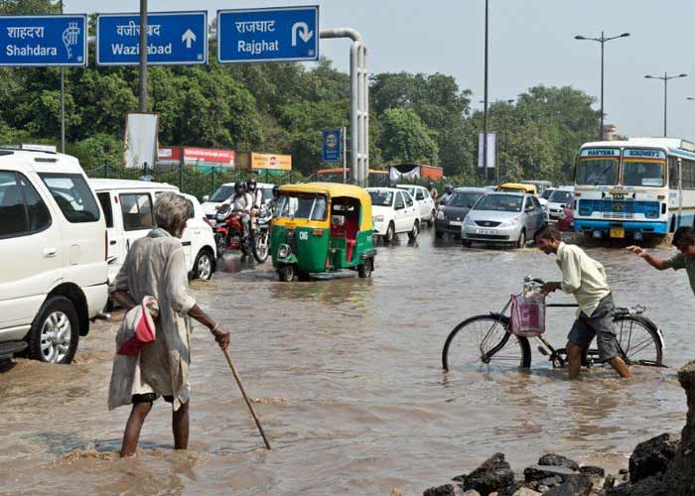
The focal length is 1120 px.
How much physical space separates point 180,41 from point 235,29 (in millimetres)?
1444

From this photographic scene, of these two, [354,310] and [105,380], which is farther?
[354,310]

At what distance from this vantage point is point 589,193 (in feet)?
99.8

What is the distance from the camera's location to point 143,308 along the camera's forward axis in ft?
21.9

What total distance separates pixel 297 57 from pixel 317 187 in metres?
9.04

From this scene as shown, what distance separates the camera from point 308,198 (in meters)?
19.4

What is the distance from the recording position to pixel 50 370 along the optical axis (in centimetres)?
1008

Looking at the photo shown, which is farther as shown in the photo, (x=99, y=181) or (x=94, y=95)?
(x=94, y=95)

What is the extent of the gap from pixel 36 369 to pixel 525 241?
2161 centimetres

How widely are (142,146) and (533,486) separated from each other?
705 inches

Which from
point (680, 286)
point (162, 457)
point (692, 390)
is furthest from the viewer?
point (680, 286)

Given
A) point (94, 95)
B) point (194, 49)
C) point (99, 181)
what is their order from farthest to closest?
point (94, 95), point (194, 49), point (99, 181)

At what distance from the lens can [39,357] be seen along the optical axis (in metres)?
10.1

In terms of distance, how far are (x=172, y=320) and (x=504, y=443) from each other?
2.65 metres

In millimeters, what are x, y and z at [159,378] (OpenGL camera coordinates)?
(-1149, -797, -6855)

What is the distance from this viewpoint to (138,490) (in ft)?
21.8

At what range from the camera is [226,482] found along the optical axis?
686cm

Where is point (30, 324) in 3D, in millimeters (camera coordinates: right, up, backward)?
(-2777, -674, -9828)

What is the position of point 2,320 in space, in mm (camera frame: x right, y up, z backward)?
(-2898, -613, -9430)

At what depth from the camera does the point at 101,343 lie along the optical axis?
12430 mm

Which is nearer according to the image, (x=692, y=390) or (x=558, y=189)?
(x=692, y=390)

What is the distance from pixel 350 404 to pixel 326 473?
221 centimetres

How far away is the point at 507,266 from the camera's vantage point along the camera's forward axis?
24.0 metres
